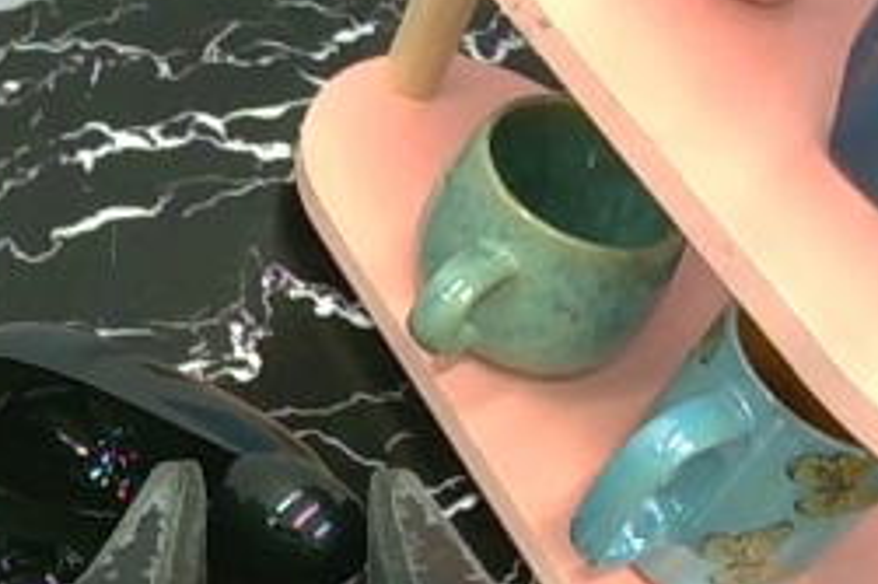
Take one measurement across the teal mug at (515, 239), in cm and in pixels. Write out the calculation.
True size ≈ 9.9 cm
Edge pixels: (445, 179), (630, 339)
Size in the image = √((630 − 445)² + (339 − 179)²) = 245 px
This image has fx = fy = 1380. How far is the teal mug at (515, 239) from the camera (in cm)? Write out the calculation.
Distance = focal length × true size ÷ size in the image = 1380 × 9.9 ÷ 245 = 55.8 cm
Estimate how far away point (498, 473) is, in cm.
55.2
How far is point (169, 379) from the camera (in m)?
0.15
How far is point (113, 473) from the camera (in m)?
0.15
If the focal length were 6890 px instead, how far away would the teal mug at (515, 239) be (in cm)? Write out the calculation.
Distance = focal length × true size ÷ size in the image = 6890 × 9.9 ÷ 245 = 278.4 cm
